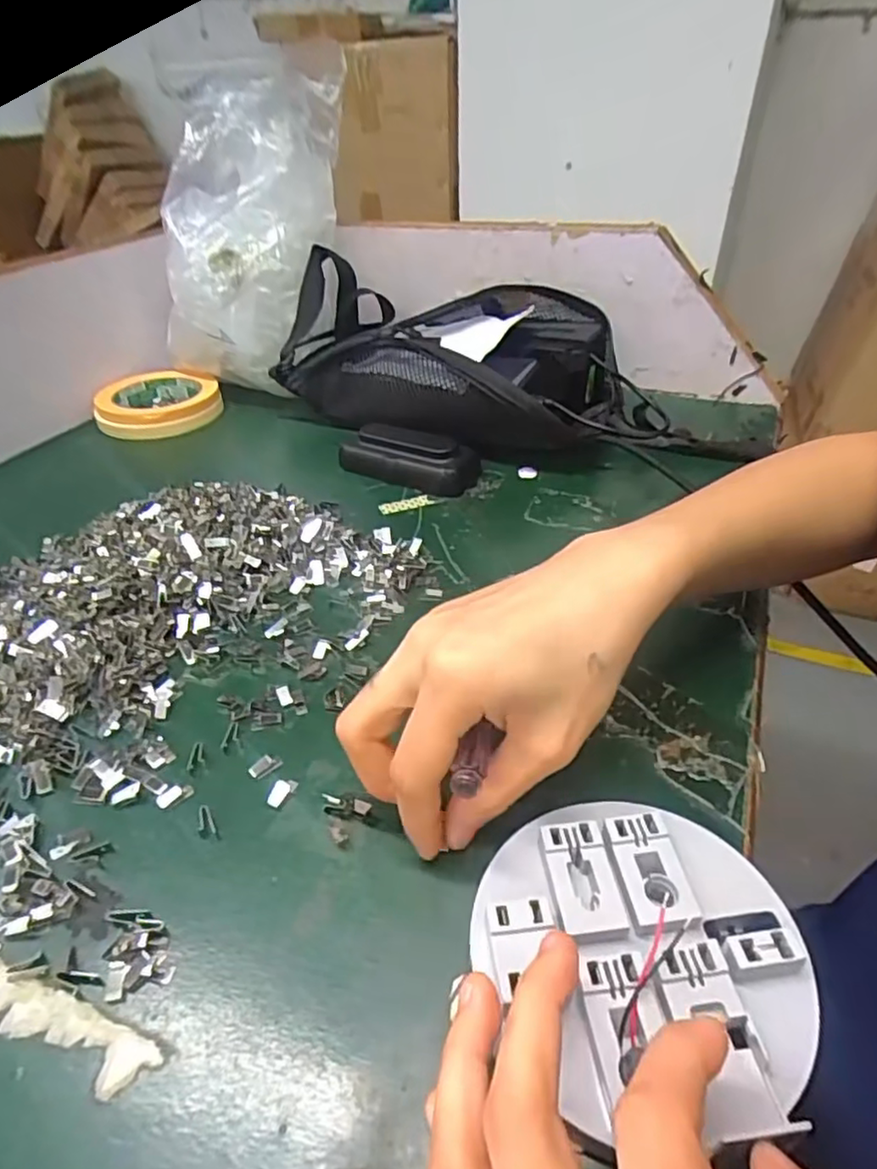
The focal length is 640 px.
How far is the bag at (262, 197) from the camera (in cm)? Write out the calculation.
Edges: (269, 47), (274, 394)
Real span ≈ 30.2 cm
Span in the image = √((274 - 269)² + (394 - 47)²) = 347 px
Depth = focal length × real span / span in the image = 640 × 30.2 / 347 = 55.7 cm
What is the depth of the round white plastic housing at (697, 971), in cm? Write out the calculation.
Edges: (612, 800), (612, 1152)
Real span ≈ 11.1 cm
Span in the image = 1152 - 800 = 352 px
Depth = focal length × real span / span in the image = 640 × 11.1 / 352 = 20.2 cm
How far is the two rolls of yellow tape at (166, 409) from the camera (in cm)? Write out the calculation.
Edges: (93, 418), (221, 393)
Real span ≈ 12.2 cm
Span in the image = √((221 - 93)² + (418 - 393)²) = 130 px
Depth = focal length × real span / span in the image = 640 × 12.2 / 130 = 60.1 cm
